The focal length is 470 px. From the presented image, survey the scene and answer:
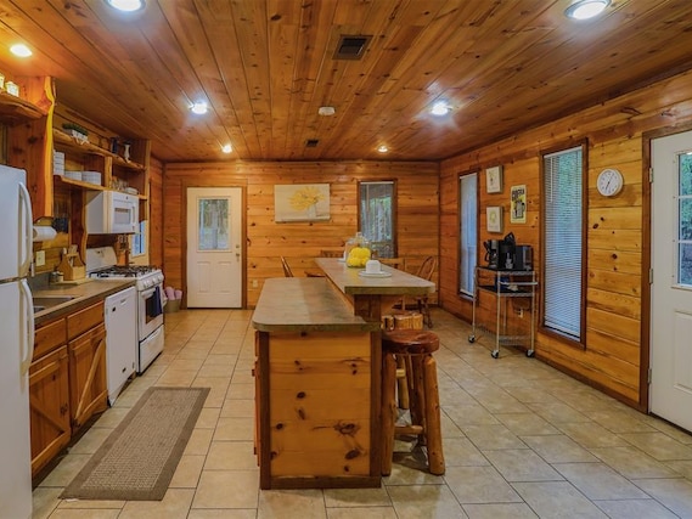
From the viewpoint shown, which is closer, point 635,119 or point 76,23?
point 76,23

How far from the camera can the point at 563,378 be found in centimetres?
406

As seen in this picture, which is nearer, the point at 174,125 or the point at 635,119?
the point at 635,119

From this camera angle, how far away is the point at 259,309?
2.63 metres

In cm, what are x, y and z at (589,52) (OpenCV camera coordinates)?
(142, -120, 274)

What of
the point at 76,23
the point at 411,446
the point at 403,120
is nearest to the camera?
the point at 76,23

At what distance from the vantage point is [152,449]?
2.76 m

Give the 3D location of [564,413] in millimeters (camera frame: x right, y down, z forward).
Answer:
(1535, 1084, 3297)

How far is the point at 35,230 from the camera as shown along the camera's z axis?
2985 millimetres

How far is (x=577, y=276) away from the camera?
13.5 ft

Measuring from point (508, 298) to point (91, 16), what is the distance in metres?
4.51

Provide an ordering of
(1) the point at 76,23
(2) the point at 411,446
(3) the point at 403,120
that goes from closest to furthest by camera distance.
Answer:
(1) the point at 76,23, (2) the point at 411,446, (3) the point at 403,120

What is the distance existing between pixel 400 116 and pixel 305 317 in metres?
2.68

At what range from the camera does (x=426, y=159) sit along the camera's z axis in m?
7.22

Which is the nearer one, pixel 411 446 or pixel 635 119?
pixel 411 446

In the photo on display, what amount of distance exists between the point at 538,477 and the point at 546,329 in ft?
7.44

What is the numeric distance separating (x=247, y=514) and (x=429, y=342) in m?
1.20

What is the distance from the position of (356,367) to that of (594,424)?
184cm

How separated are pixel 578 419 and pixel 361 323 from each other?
1.90m

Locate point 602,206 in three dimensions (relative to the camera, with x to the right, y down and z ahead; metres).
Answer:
(2.02, -0.42, 3.69)

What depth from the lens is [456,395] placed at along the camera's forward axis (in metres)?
3.65

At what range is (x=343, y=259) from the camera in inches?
150

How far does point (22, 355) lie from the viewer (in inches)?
77.8
